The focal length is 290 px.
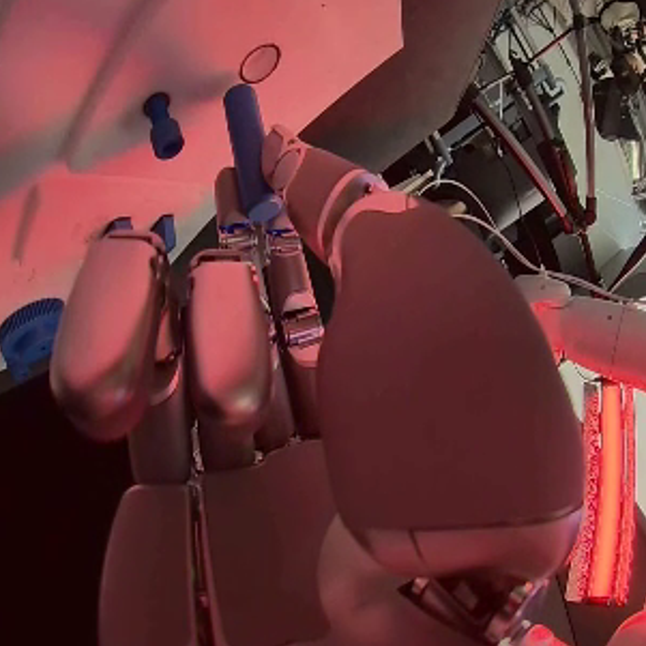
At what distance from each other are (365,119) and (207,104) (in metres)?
0.214

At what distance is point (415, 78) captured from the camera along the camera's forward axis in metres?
0.249

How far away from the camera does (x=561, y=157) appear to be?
449mm

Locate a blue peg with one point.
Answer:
(243, 134)

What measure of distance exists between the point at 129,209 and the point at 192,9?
0.111 metres

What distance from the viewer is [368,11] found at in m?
0.123

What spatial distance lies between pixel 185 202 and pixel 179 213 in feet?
0.039

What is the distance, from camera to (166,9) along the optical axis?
0.207 feet

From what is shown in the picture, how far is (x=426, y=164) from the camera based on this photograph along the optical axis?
4.564ft

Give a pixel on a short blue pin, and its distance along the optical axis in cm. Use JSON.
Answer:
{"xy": [162, 125], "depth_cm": 9.4}

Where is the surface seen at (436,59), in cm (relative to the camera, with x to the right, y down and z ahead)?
(11.6, -21.6, 23.0)

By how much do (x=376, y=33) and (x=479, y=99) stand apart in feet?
1.501

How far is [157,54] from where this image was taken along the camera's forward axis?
7.6 cm

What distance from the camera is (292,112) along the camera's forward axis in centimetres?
17.8

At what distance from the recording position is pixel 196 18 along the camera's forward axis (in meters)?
0.072

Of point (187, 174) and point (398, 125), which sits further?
point (398, 125)

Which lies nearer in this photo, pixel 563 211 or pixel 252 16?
pixel 252 16

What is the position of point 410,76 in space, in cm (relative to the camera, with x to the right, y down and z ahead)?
(8.8, -19.9, 23.8)
